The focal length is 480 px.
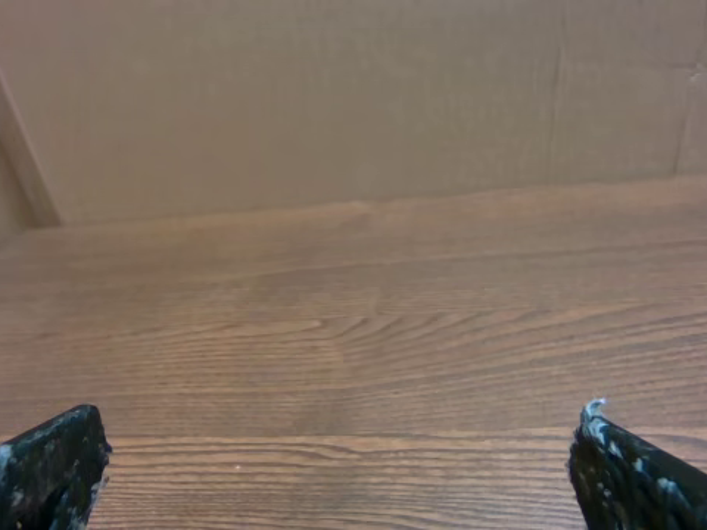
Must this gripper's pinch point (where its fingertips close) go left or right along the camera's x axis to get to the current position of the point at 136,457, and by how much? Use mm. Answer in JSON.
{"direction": "left", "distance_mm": 139}

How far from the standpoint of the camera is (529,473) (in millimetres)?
265

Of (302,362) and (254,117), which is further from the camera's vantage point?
(254,117)

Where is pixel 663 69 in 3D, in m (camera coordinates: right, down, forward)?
(0.339, -0.214, 0.526)

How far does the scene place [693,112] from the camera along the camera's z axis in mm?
545

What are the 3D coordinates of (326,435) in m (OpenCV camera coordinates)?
(-0.018, 0.108, 0.305)

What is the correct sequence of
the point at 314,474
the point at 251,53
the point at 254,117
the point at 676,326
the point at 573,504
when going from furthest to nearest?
the point at 254,117, the point at 251,53, the point at 676,326, the point at 314,474, the point at 573,504

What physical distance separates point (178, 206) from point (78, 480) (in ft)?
2.017

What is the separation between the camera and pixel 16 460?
0.070 m

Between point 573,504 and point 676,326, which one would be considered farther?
point 676,326

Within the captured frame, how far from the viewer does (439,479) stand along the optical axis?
0.269m

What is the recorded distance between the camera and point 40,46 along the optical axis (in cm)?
56.5

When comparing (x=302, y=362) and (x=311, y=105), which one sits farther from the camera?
(x=311, y=105)

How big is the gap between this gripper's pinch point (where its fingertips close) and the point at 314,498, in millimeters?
199

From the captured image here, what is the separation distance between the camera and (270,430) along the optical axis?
0.314 m

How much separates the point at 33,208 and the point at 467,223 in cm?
61.0

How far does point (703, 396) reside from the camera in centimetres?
29.5

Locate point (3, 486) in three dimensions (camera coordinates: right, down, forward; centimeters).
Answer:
(-5.0, 3.2, 6.7)

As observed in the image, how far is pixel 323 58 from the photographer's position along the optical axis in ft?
1.795

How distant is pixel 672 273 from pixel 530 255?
11.4 cm

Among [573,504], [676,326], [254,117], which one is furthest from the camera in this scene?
[254,117]

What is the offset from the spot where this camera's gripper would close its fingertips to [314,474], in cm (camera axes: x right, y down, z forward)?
(-2.0, 9.0, 18.6)

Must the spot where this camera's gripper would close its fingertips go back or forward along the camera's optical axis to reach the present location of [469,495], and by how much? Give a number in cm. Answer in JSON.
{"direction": "forward", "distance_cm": 16.3}

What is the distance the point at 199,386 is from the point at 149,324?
11.4 cm

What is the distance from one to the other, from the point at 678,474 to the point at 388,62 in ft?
1.775

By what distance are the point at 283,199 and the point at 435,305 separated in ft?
1.005

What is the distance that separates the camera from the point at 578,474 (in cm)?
9.4
